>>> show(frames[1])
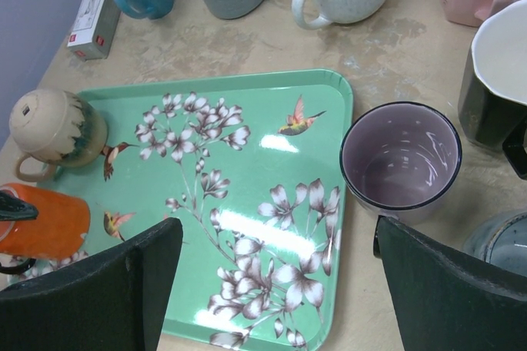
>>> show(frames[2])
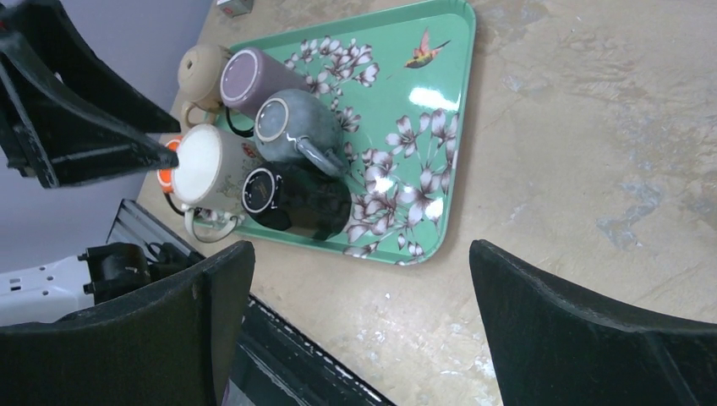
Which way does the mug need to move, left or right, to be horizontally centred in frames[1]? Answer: right
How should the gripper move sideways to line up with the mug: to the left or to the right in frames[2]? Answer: left
